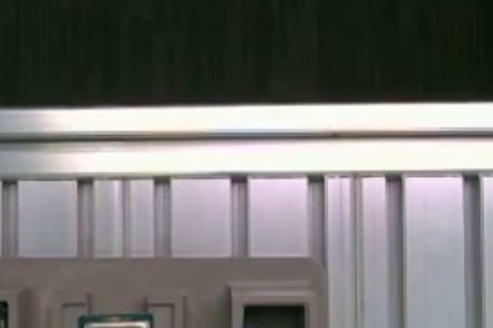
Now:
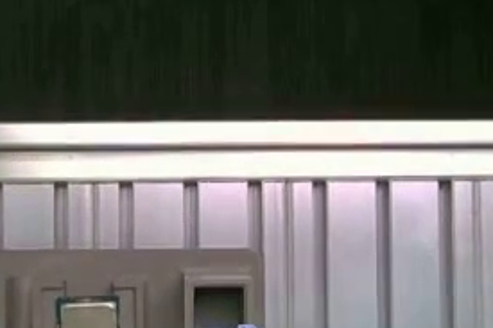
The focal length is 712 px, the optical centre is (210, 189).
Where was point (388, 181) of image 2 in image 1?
[478, 176]
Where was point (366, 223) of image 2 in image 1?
[452, 226]
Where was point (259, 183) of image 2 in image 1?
[321, 179]
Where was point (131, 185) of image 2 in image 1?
[168, 181]
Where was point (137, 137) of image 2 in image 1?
[175, 124]
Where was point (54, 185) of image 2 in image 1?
[78, 181]
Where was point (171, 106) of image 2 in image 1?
[214, 102]
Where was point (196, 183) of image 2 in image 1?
[245, 179]
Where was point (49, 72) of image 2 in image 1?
[87, 67]
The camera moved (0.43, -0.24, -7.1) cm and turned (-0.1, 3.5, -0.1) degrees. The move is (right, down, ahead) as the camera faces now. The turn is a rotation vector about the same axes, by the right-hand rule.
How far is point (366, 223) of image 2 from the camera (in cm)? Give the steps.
Same point in image 1: (452, 226)
Lens distortion: small
Without the rotation = (452, 226) rotated by (0.1, -3.5, 0.1) degrees = (404, 224)
Shift in x = 404 − 366 = 38 px
Pixels from centre = 404 − 210 = 194 px
Depth = (focal length × move right − pixels from centre × move ahead) / shift = (712 × 0.43 − 194 × (-7.1)) / 38 = (306.16 − (-1377.4)) / 38 = 1683.56 / 38 = 44.3 cm
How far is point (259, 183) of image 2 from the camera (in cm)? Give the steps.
Same point in image 1: (321, 179)
Lens distortion: small
Without the rotation = (321, 179) rotated by (0.1, -3.5, 0.1) degrees = (277, 178)
Shift in x = 277 − 259 = 18 px
Pixels from centre = 277 − 210 = 67 px
Depth = (focal length × move right − pixels from centre × move ahead) / shift = (712 × 0.43 − 67 × (-7.1)) / 18 = (306.16 − (-475.7)) / 18 = 781.86 / 18 = 43.4 cm
